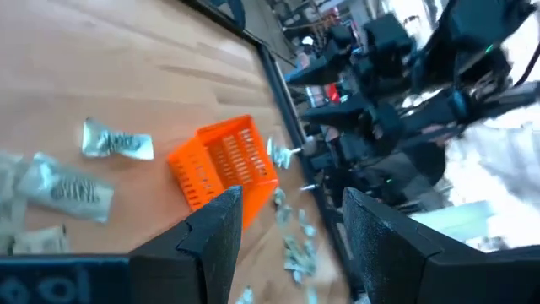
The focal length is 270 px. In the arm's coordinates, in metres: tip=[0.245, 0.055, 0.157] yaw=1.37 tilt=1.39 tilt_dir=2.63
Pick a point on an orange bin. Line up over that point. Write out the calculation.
Orange bin: at (222, 160)
Going straight down, the gripper lands at: (49, 293)
Offset right in the picture: about 0.111 m
Offset up in the picture: about 0.228 m
Picture right, in the arm's axes = (cos(yaw), sin(yaw)) = (cos(1.37), sin(1.37)) = (0.199, 0.980)
Picture up, in the arm's axes = (-sin(yaw), cos(yaw)) = (-0.980, 0.199)
Move = offset right * picture right + offset up * picture up = 0.111 * (0.199, 0.980) + 0.228 * (-0.980, 0.199) = (-0.201, 0.154) m
Target = tip + move = (0.245, 0.055) + (-0.201, 0.154) = (0.044, 0.209) m
Distance to move = sqrt((-0.201)^2 + 0.154^2) = 0.253 m
Already lined up (within 0.02 m)? 0.253 >= 0.02, so no
